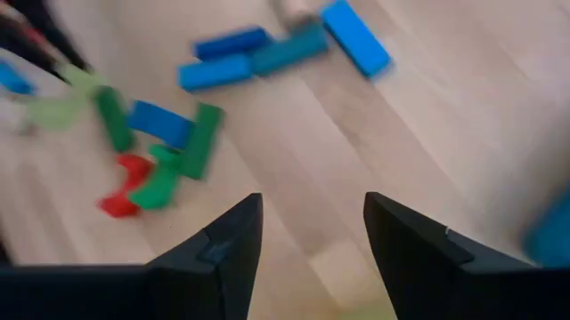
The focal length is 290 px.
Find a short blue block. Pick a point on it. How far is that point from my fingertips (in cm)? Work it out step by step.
Where the fingertips would meet: at (311, 207), depth ≈ 10.9 cm
Short blue block: at (362, 48), depth ≈ 24.7 cm
Ahead = object depth − fingertip depth = 24.7 − 10.9 = 13.8 cm
Right of the fingertips ≈ 5.7 cm
Down from the fingertips ≈ -11.2 cm
Straight-line distance = √(ahead² + right² + down²) = √(13.8² + 5.7² + (-11.2)²) = 18.7 cm
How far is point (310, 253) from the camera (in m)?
0.267
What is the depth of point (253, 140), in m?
0.286
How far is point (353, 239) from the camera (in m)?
0.257
